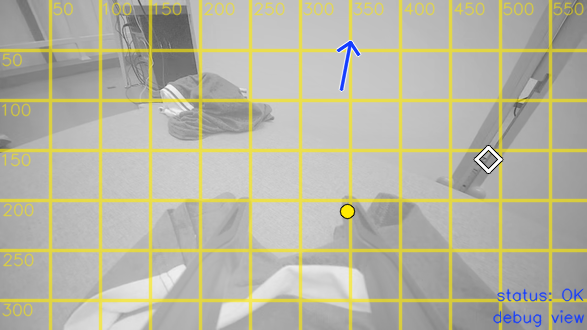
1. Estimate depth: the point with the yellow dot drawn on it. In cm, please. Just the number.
9.9
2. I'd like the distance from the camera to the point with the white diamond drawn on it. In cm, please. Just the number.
51.0
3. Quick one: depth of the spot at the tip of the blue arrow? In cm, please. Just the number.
56.1
